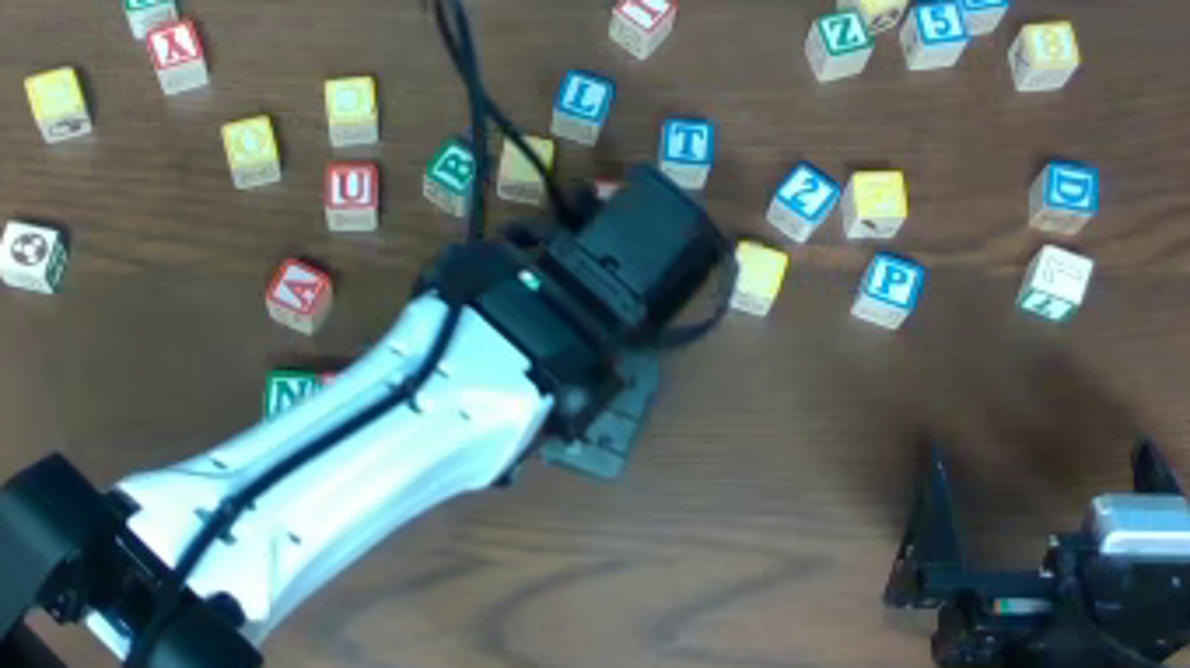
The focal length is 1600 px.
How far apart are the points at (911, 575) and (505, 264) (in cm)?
24.8
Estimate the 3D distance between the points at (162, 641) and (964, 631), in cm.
40.6
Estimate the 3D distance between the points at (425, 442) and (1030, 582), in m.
0.318
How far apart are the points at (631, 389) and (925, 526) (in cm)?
15.1
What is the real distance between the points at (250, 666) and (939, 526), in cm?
39.2
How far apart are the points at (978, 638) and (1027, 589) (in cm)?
3.1
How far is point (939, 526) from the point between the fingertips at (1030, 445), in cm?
8.1
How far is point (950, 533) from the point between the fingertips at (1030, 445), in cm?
8.1
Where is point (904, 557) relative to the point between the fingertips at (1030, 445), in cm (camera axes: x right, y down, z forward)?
-6.2, 5.3, -0.5
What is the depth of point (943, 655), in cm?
73.6
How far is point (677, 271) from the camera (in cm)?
67.9
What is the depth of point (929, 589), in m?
0.713
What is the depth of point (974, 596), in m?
0.698
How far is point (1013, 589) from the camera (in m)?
0.699
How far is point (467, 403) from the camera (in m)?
0.558
